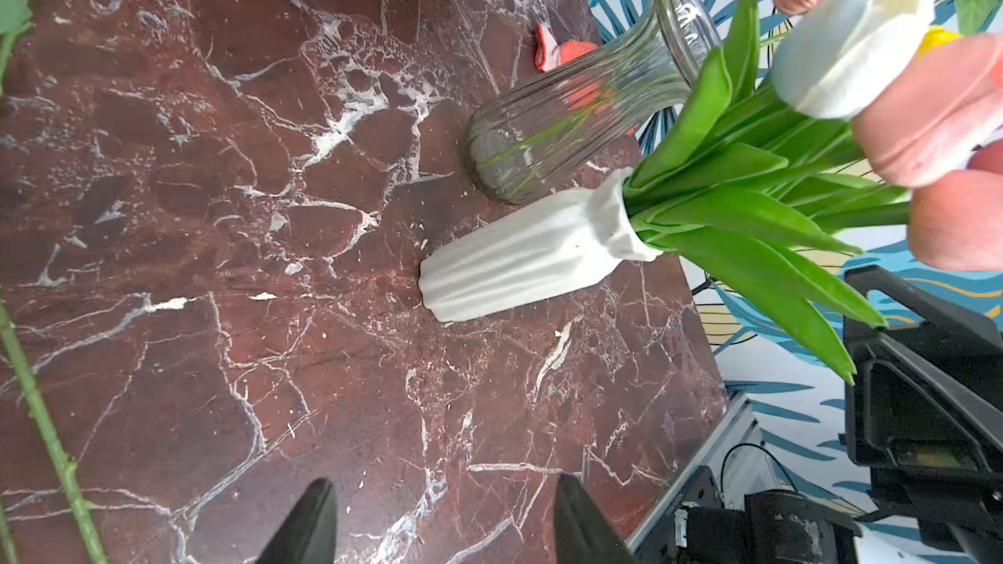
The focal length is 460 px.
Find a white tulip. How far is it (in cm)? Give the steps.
Location: (850, 50)
Edges: (819, 5), (893, 80)
Apparent size = √((893 − 819)² + (80 − 5)²) = 105 px
True size ≈ 3.1 cm
Depth = focal length × true size ÷ apparent size = 460 × 3.1 ÷ 105 = 13.6 cm
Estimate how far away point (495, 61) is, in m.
0.551
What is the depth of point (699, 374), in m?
0.660
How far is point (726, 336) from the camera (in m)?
0.749
